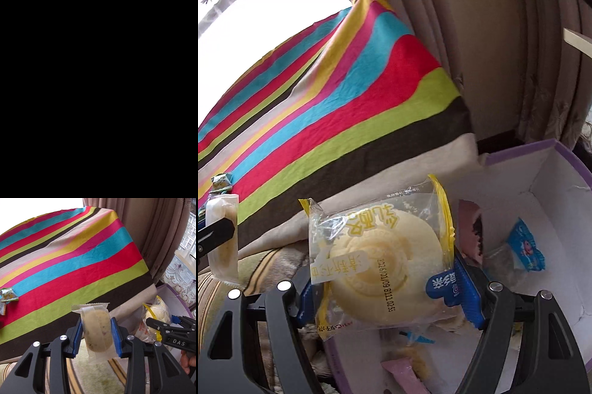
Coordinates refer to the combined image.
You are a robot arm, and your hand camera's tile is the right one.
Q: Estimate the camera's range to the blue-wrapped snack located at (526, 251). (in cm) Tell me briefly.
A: The camera is separated from the blue-wrapped snack located at (526, 251) by 17.5cm.
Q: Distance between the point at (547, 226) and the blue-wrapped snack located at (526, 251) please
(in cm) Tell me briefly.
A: The point at (547, 226) and the blue-wrapped snack located at (526, 251) are 8.5cm apart.
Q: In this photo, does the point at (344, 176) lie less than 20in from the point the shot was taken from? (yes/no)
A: Yes.
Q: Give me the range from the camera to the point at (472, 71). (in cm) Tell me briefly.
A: Seen from the camera, the point at (472, 71) lies at a depth of 47.4cm.
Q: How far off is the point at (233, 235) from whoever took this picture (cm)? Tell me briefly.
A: In this image, the depth of the point at (233, 235) is roughly 11.0cm.
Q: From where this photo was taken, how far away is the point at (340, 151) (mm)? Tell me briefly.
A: The estimated depth of the point at (340, 151) from the camera is 196mm.
